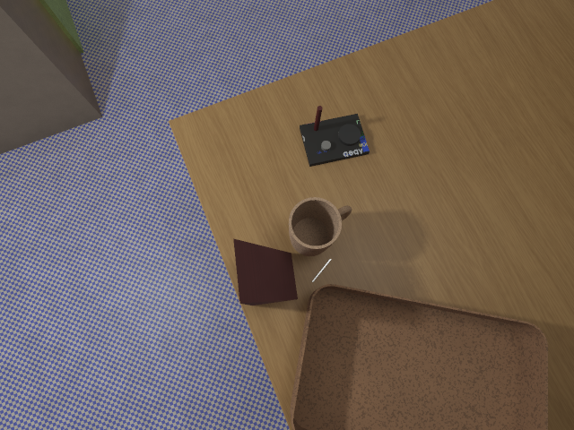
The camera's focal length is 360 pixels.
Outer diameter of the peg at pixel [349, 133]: 3.6 cm
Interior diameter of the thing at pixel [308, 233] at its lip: 6.3 cm
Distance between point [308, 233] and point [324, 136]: 16.5 cm
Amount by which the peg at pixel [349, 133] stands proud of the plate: 0.7 cm
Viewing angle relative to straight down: 15°
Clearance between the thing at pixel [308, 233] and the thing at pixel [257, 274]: 0.8 cm
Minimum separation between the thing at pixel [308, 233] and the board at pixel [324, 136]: 8.4 cm
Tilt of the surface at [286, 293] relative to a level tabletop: 67°
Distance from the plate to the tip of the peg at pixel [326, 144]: 0.7 cm
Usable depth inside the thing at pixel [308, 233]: 8.4 cm
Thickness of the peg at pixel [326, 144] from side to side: 1.6 cm
